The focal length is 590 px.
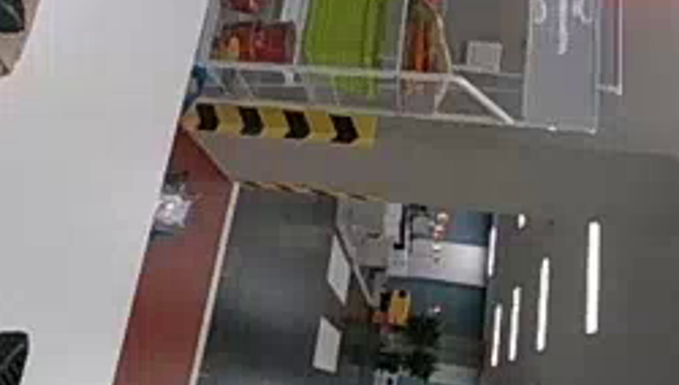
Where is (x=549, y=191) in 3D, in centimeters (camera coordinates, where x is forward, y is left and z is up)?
(254.1, -84.6, 0.8)

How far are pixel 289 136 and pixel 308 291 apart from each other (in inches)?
136.43

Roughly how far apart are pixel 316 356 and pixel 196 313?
3.673 meters

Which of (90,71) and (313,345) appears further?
(313,345)

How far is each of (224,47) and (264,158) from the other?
110.7 cm

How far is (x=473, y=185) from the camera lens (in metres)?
2.642

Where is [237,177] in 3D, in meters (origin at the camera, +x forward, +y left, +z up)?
(3.049, 0.540, 0.079)

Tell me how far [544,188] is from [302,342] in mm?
3619

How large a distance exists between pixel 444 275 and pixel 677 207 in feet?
33.605

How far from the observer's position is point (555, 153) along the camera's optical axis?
2.205 metres

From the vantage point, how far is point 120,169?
1.480 feet

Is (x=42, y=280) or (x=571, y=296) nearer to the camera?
(x=42, y=280)

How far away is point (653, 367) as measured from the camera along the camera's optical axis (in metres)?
4.571

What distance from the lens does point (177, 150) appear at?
2.478m

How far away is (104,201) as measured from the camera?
17.01 inches

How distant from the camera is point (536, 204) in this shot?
2.729 m

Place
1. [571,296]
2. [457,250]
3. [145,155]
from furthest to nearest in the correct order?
1. [457,250]
2. [571,296]
3. [145,155]

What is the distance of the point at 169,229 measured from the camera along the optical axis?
2.152m

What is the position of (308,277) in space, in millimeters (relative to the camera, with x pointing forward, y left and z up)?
(5569, 312, -801)

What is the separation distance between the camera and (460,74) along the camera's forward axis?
2.303 m

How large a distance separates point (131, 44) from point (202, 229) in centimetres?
254.6

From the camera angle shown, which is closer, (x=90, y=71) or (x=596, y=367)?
(x=90, y=71)

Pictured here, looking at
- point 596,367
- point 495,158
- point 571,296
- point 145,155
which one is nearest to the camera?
point 145,155
